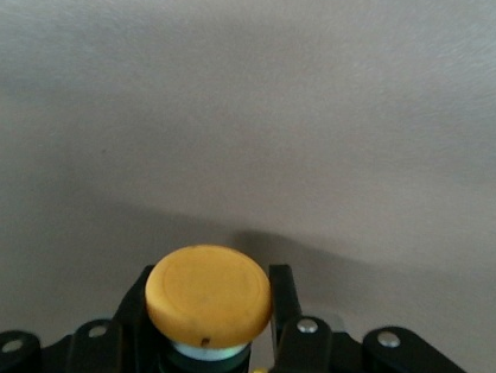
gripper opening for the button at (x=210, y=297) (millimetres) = 36
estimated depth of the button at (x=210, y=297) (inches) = 5.1
